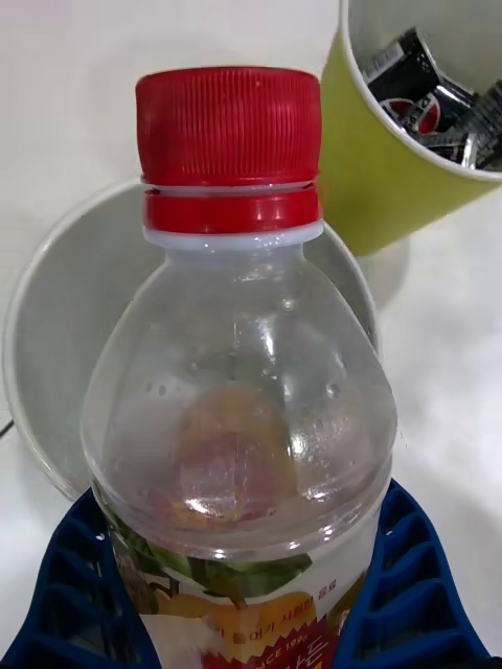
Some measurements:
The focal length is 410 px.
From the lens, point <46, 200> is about 17.4 inches away.
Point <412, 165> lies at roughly 11.2 inches from the camera.
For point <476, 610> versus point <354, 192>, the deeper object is point <476, 610>.
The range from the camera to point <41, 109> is 18.0 inches.
